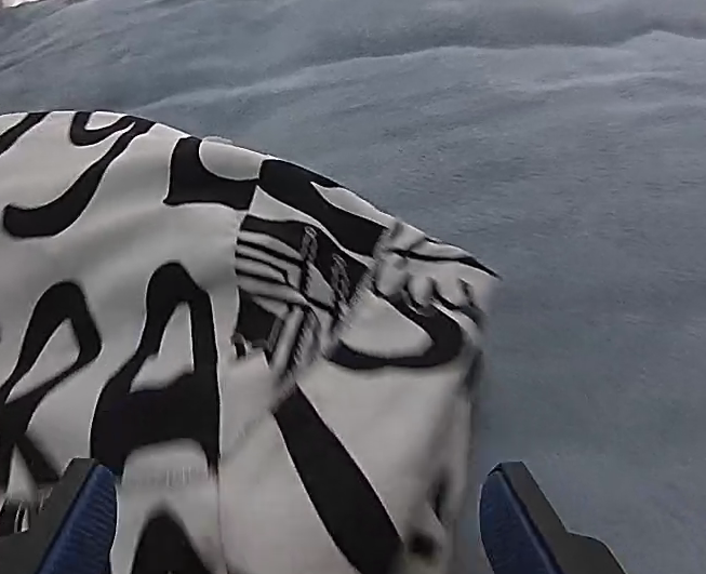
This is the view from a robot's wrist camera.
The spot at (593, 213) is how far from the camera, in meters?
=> I'd say 0.429 m.
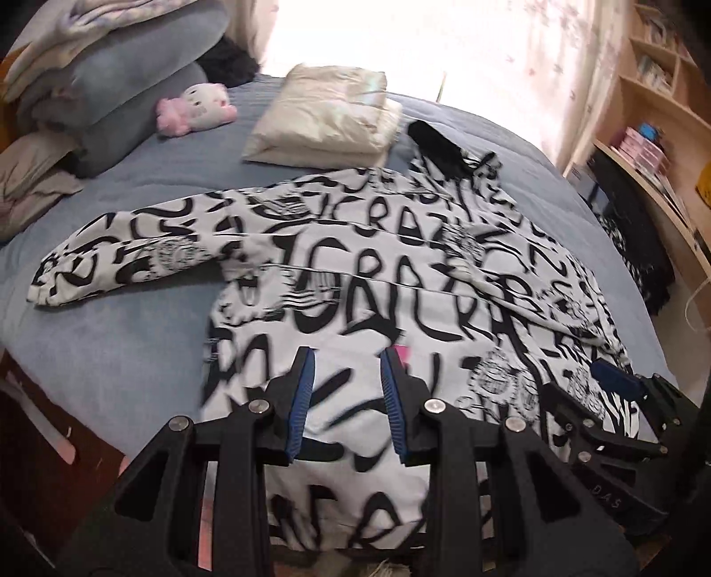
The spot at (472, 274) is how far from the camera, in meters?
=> I'd say 0.384 m.
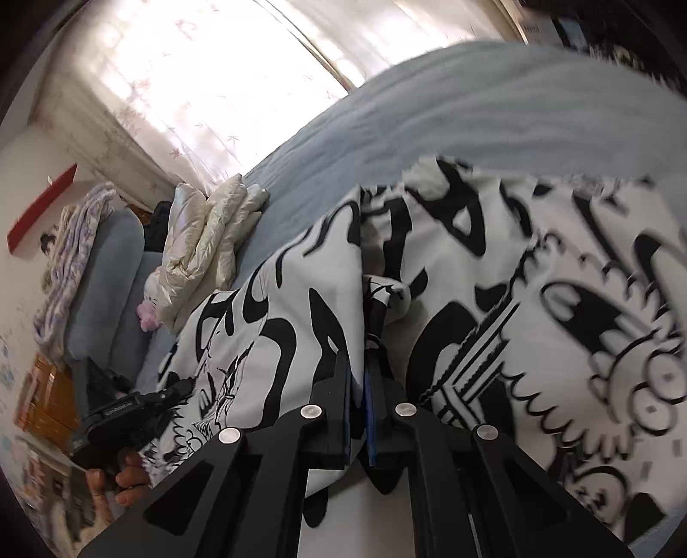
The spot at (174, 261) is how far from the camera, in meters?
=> I'd say 0.526 m.
